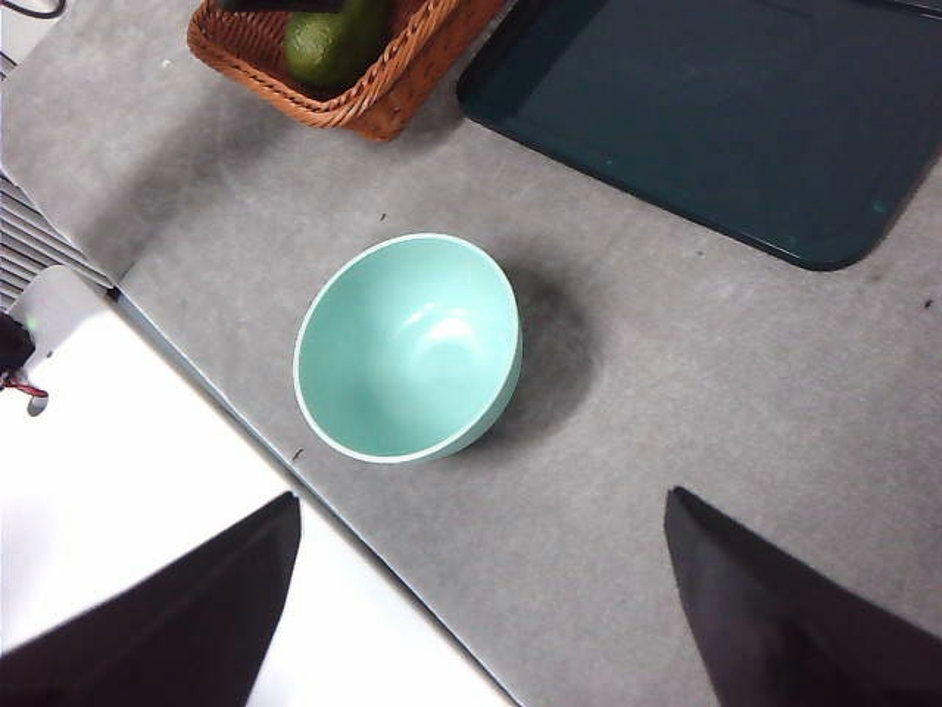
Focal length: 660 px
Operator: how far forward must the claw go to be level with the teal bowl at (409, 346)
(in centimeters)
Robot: 25.1 cm
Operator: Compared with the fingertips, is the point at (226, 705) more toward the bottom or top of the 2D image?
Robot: Bottom
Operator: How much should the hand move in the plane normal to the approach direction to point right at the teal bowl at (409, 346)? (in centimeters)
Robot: Left 4.2 cm, down 6.3 cm
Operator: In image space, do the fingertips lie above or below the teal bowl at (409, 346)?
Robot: Below
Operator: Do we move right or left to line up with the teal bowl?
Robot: Left
